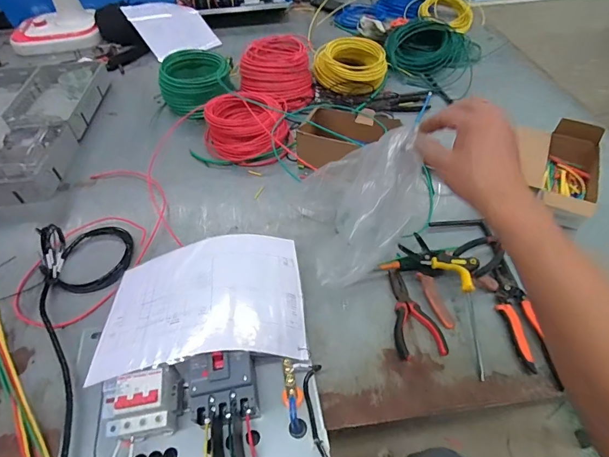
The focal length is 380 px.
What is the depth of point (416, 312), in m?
0.571
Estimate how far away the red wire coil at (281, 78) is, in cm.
98.9
